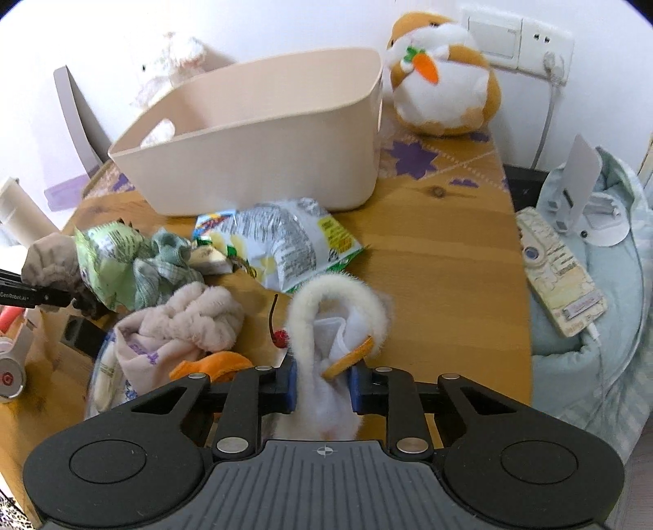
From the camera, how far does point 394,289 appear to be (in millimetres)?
183

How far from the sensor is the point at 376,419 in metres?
0.138

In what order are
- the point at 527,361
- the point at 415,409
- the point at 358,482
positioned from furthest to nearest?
the point at 527,361, the point at 415,409, the point at 358,482

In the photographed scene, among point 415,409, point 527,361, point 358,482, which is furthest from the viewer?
point 527,361

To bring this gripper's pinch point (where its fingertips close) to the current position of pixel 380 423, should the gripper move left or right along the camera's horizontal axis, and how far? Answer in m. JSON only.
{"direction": "right", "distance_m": 0.034}

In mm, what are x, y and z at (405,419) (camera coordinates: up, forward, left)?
(-43, 62, -23)

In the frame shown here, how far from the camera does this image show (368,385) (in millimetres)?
91

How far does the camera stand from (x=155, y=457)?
0.126 ft

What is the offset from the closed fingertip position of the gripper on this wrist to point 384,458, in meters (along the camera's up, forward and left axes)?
(-0.009, -0.081, -0.013)

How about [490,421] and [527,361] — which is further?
[527,361]

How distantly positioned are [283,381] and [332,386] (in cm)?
2.5

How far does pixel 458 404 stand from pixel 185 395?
9.2 cm

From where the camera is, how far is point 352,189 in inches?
7.81

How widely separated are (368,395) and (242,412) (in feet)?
0.153

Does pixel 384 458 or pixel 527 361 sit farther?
pixel 527 361

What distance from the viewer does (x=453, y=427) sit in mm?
63

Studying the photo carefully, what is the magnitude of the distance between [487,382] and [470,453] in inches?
4.51

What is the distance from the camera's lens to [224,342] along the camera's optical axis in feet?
0.519

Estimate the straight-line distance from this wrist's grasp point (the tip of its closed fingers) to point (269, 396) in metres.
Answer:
0.050

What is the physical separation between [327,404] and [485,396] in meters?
0.067

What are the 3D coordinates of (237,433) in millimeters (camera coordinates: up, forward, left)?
(-44, 56, 24)

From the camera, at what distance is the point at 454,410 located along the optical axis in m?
0.065

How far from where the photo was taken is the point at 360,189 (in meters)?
0.202

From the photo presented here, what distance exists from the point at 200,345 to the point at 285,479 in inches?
5.23

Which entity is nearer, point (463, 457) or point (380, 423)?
point (463, 457)

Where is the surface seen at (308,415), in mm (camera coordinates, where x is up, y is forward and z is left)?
(-64, 101, 8)
